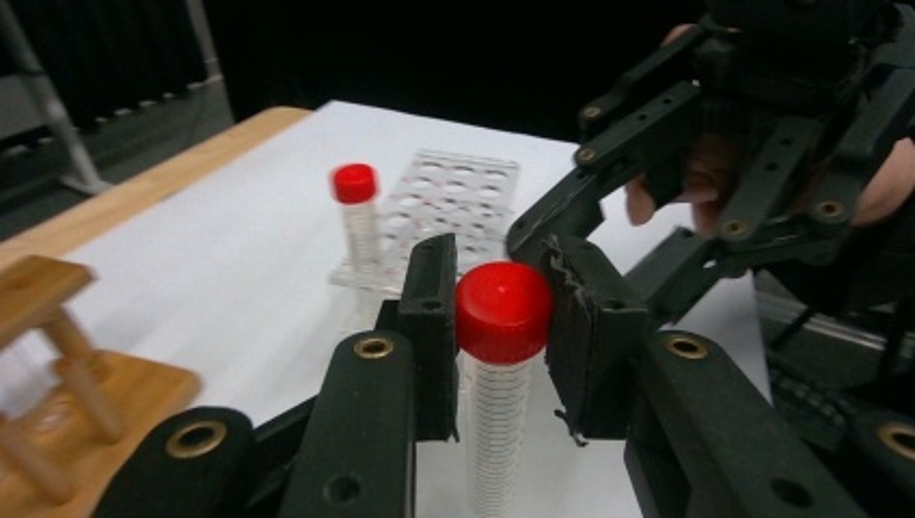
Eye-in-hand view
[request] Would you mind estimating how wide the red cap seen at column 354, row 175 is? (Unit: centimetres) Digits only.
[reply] 1.8
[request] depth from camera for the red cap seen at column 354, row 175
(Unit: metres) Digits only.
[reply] 0.212
